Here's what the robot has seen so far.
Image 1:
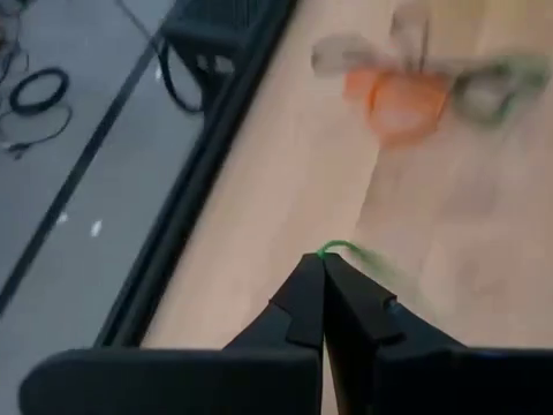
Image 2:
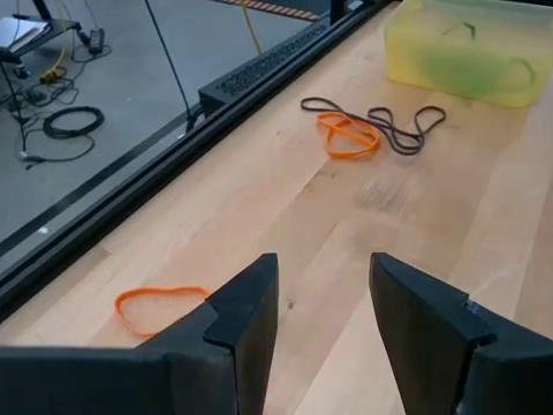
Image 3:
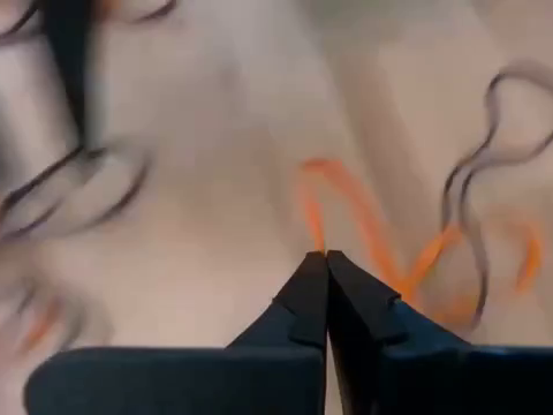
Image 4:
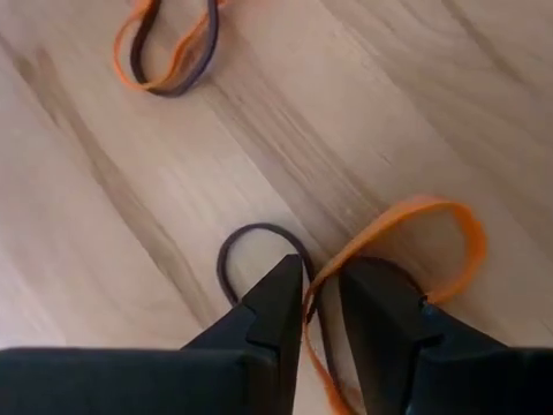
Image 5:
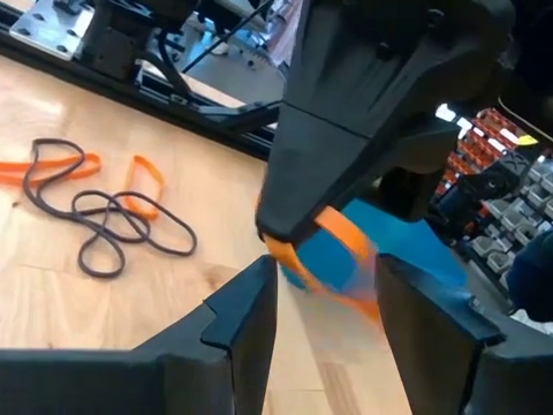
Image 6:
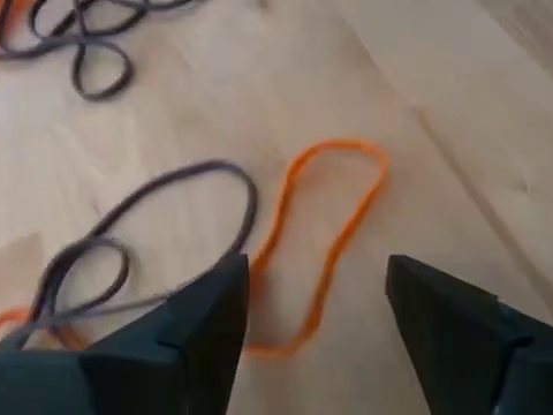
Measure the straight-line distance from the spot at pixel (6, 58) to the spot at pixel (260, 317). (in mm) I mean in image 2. about 2900 mm
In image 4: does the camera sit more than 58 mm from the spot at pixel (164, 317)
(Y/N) Y
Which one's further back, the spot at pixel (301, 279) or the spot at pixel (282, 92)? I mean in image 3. the spot at pixel (282, 92)
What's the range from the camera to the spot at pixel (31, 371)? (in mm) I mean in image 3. about 166 mm
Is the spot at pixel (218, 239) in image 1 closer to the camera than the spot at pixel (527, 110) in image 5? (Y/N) N
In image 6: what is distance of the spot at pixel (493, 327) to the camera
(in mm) about 63 mm
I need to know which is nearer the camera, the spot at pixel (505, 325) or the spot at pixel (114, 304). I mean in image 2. the spot at pixel (505, 325)
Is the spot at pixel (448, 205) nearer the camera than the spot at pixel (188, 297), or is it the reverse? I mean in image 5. the spot at pixel (188, 297)
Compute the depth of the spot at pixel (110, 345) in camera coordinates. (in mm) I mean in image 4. about 130 mm
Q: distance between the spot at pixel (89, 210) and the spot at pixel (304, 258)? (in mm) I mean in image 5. about 161 mm
